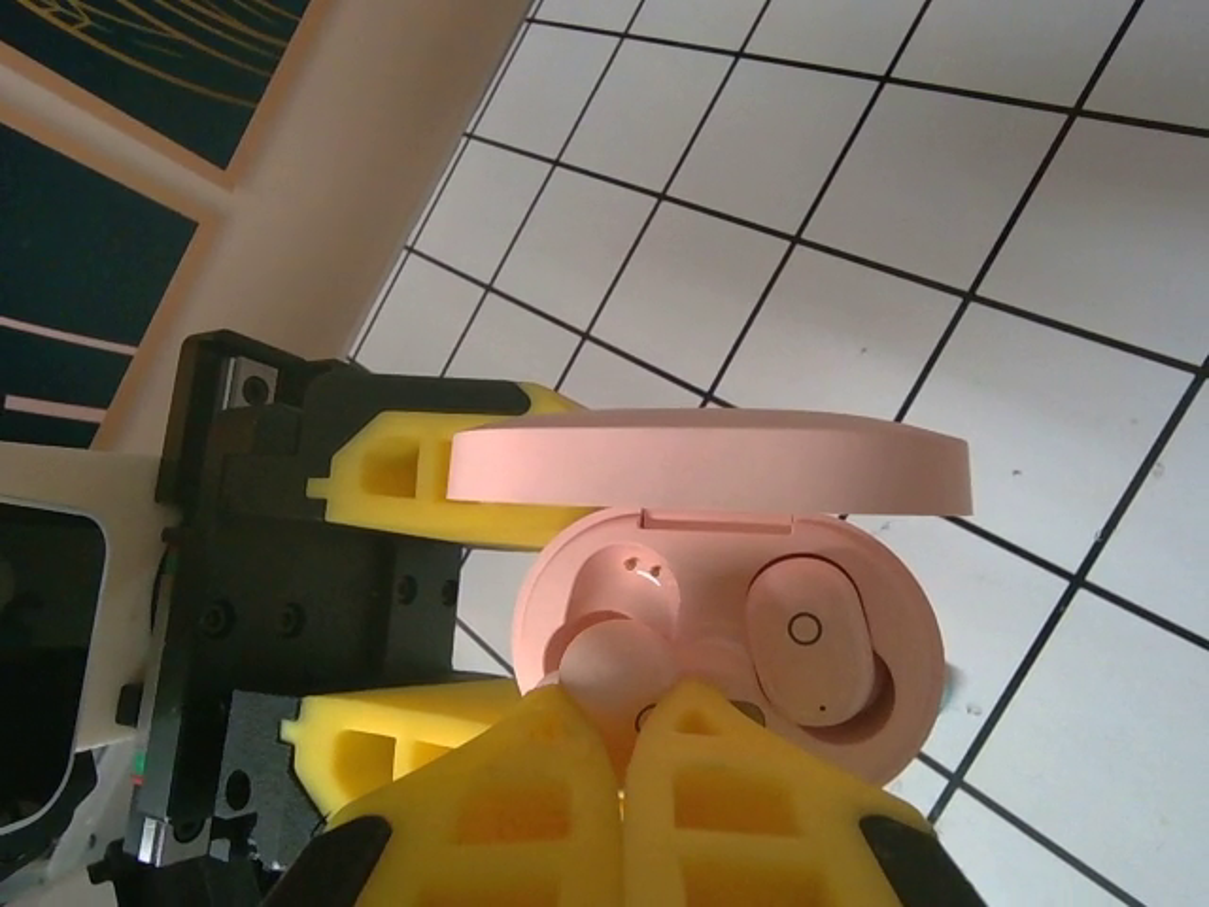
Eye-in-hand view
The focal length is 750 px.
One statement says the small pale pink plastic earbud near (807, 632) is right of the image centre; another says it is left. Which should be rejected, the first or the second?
The second
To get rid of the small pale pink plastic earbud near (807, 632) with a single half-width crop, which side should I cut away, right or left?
Right
